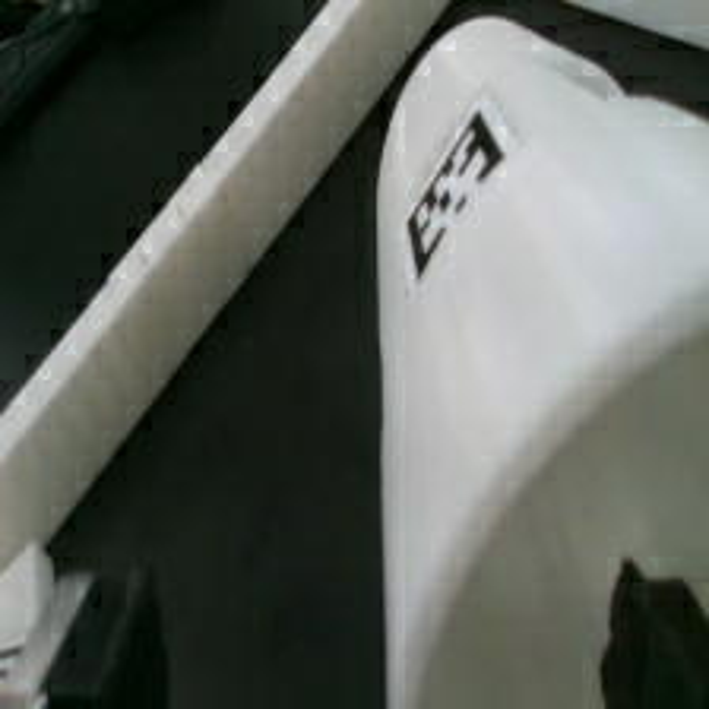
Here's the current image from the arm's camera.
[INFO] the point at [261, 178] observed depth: 235 millimetres
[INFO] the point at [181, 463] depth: 210 millimetres
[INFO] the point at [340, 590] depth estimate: 158 millimetres
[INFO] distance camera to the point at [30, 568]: 201 millimetres
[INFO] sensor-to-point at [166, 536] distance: 197 millimetres
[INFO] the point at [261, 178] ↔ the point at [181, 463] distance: 81 millimetres
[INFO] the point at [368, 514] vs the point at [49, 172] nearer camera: the point at [368, 514]
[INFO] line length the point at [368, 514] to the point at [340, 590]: 17 millimetres
